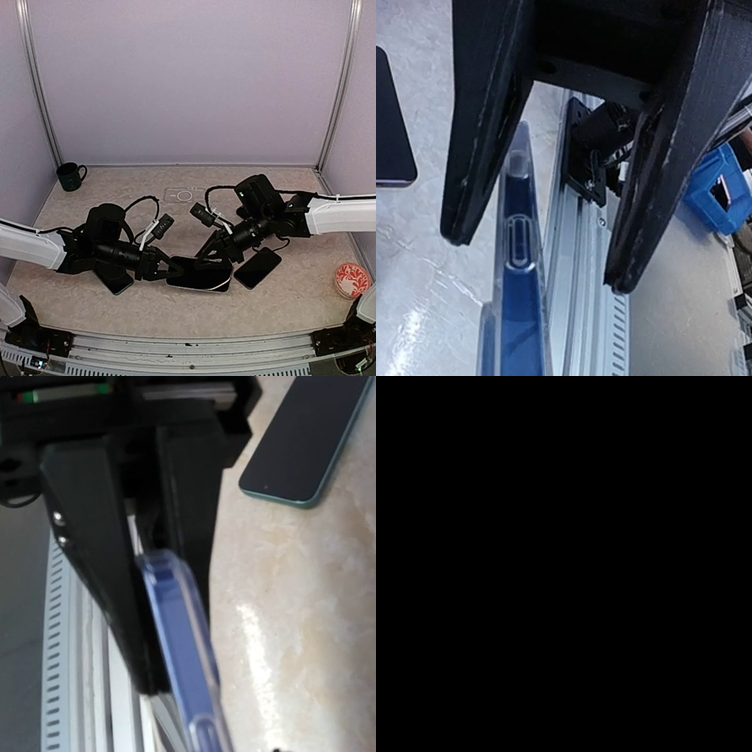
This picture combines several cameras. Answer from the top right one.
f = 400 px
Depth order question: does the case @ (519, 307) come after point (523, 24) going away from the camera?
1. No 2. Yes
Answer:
1
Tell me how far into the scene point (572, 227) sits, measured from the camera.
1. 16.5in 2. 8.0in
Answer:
1
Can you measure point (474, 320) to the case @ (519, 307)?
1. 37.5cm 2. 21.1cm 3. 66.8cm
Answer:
2
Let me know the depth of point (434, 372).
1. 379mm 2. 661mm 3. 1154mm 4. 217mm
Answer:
4
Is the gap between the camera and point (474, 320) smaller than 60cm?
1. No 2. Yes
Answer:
2
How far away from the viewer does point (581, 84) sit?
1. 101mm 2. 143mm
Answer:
2
